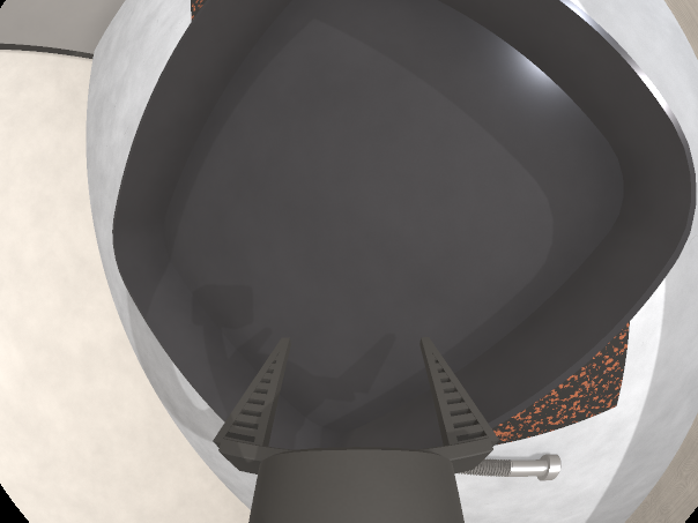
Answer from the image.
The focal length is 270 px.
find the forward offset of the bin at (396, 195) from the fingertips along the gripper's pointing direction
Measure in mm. 44 millimeters
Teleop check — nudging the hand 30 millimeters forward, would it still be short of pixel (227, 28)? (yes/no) Yes
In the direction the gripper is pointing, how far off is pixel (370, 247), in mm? 42 millimeters
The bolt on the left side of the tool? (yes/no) No
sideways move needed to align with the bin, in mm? 23 millimeters right
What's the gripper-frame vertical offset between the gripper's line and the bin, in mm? 63 millimeters up
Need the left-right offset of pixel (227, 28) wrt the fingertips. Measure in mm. 85 millimeters left
